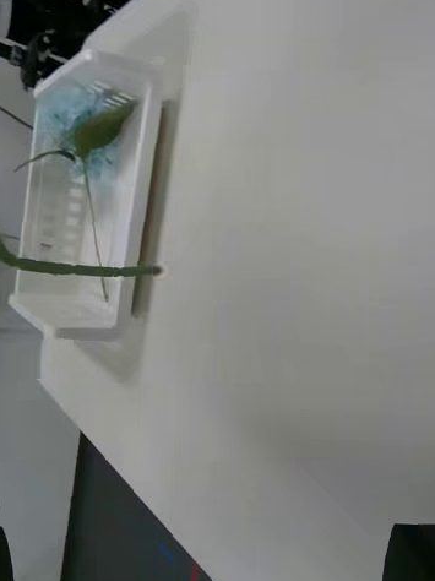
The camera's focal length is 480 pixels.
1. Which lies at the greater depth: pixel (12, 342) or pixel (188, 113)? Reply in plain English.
Pixel (12, 342) is the more distant one.
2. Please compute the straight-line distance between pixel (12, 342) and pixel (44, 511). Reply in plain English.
About 37.9 in apart.
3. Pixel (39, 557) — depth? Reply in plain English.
It's about 97.8 in away.
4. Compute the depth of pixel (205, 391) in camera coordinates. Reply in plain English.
The depth is 20.5 in.
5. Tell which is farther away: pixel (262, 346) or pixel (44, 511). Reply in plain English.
Pixel (44, 511) sits farther back.
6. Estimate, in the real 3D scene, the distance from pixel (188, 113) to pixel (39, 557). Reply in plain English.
My estimate is 105.1 in.
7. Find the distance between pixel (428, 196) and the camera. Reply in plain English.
I'd say 13.2 in.
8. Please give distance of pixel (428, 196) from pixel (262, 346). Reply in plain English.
7.6 in or so.
